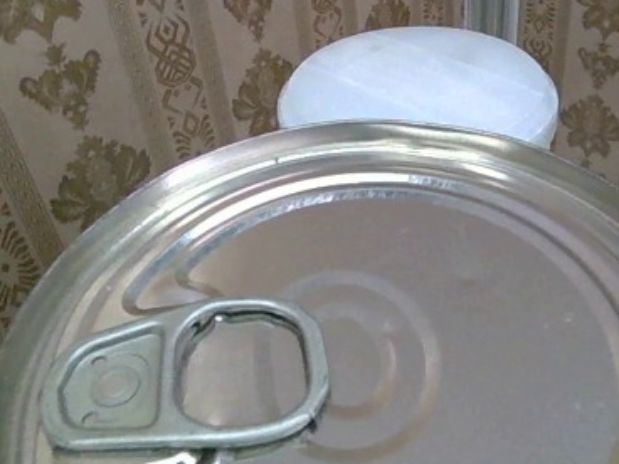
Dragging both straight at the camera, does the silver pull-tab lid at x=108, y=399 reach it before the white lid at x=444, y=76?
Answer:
yes
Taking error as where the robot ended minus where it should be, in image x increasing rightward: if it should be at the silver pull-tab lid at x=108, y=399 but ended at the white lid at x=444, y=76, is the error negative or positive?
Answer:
positive
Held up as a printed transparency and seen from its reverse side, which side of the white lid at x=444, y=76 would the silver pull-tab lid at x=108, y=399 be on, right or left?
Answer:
right
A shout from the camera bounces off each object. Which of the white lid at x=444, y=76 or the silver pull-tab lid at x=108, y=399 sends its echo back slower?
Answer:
the white lid
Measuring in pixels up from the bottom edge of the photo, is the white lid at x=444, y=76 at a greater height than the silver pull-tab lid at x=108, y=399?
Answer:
yes
